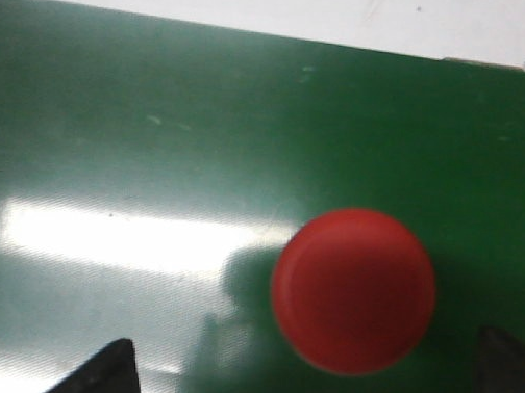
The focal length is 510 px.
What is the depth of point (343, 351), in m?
0.132
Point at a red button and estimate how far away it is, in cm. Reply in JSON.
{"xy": [352, 294], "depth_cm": 13.4}
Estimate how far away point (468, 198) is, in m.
0.198
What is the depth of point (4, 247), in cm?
18.9
